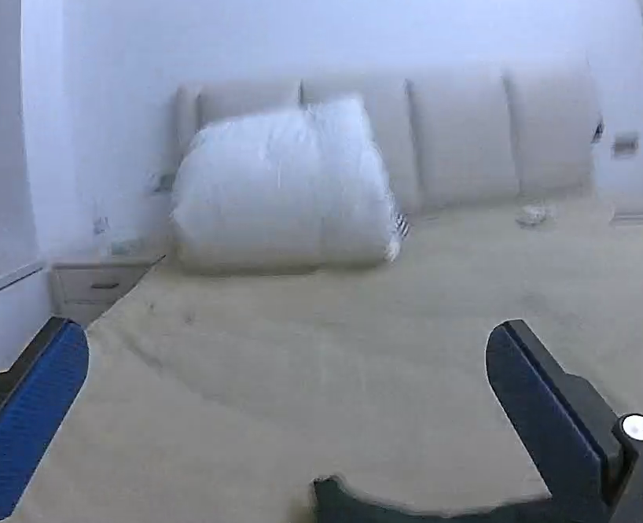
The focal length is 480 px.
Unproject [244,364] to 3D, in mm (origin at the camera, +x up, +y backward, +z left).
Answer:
(-168, -771, 122)

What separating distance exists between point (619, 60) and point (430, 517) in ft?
8.02

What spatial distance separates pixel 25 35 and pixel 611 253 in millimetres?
2164

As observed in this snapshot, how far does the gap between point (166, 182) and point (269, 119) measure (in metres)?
0.77

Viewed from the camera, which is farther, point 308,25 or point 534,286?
point 308,25

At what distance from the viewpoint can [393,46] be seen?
6.310 feet

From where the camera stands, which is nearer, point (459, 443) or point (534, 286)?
point (459, 443)

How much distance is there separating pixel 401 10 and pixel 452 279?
1358mm

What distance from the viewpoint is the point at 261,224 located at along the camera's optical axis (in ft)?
4.06

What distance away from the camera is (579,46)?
6.435ft

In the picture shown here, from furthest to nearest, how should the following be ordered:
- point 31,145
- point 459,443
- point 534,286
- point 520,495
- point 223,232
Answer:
point 31,145 → point 223,232 → point 534,286 → point 459,443 → point 520,495

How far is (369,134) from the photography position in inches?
54.12

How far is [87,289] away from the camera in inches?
68.86

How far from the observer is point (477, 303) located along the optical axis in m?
0.95

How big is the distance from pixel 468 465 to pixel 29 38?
2032 mm

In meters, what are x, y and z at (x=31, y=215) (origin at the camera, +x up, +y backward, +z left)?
(0.145, -1.675, 1.141)

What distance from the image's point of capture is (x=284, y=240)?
124.7 centimetres

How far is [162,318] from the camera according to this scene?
980 mm

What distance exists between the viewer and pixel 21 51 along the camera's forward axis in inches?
59.72

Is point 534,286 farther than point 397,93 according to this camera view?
No

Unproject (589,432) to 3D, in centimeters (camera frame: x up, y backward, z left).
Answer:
(-3.1, -7.0, -4.5)

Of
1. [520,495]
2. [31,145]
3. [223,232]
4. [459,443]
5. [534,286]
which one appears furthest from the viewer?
[31,145]

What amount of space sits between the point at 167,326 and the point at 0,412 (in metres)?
0.91
